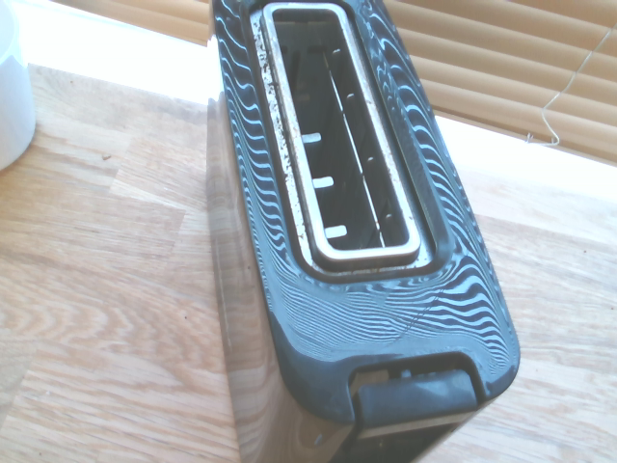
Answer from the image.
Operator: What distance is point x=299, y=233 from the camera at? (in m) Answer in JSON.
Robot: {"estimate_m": 0.202}
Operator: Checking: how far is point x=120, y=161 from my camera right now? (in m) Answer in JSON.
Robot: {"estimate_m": 0.392}
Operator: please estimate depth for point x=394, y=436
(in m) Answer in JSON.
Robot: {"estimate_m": 0.182}
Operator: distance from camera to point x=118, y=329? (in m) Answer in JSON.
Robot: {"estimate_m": 0.332}
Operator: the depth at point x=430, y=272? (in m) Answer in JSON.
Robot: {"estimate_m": 0.199}
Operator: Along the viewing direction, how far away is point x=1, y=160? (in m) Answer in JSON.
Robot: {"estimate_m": 0.365}
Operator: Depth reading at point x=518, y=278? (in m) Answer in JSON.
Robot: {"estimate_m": 0.397}
